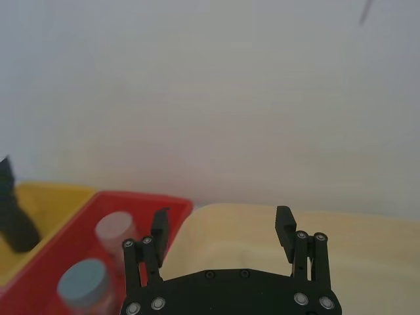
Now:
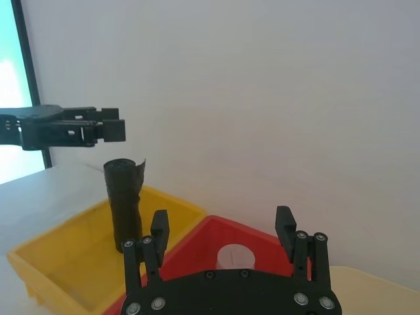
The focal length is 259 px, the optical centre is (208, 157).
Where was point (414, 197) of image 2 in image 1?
[245, 137]
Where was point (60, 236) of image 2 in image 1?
out of view
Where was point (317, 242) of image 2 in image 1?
on the gripper
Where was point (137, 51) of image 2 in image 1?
out of view
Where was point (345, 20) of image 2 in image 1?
out of view
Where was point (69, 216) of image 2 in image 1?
out of view
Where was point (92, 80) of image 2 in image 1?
out of view
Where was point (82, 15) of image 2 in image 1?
out of view
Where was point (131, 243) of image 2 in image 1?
on the gripper
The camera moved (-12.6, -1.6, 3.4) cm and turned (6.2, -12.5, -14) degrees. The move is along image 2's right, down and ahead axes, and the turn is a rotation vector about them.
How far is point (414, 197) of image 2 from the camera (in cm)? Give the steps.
In image 1: (245, 137)
Lens distortion: small
With the camera's turn undone = (245, 137) rotated by (-6.2, 12.5, 14) degrees = (305, 182)
Parallax in x = 305 − 414 = -109 px
Pixels from centre = 305 − 208 = 97 px
Depth = (focal length × move right − pixels from centre × move ahead) ÷ parallax = (259 × (-12.6) − 97 × 3.4) ÷ (-109) = (-3263.4 − 329.8) ÷ (-109) = -3593.2 ÷ (-109) = 33.0 cm
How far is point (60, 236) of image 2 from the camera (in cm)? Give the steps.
In image 1: out of view, so can't triangulate
Depth by eye ≈ 40.3 cm
